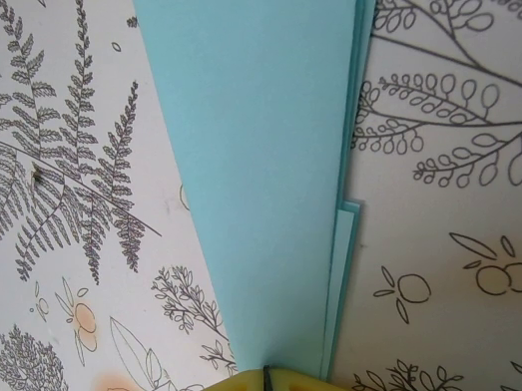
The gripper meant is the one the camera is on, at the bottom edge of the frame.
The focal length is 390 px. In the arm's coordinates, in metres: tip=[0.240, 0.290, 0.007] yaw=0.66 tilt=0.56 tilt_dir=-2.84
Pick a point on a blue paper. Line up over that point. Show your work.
Blue paper: at (253, 74)
Where the gripper would land: (271, 386)
Error right in the image ≈ -0.001 m
Error up in the image ≈ 0.069 m
Image right, in the arm's axes = (cos(yaw), sin(yaw)) = (cos(0.66), sin(0.66)) = (0.790, 0.613)
Image up, in the arm's axes = (-sin(yaw), cos(yaw)) = (-0.613, 0.790)
Move = error right × image right + error up × image up = -0.001 × (0.790, 0.613) + 0.069 × (-0.613, 0.790) = (-0.043, 0.054) m
Target = tip + move = (0.240, 0.290) + (-0.043, 0.054) = (0.197, 0.344) m
Distance to move = √((-0.043)² + 0.054²) = 0.069 m
Lined up already (within 0.02 m)? 0.069 ≥ 0.02, so no
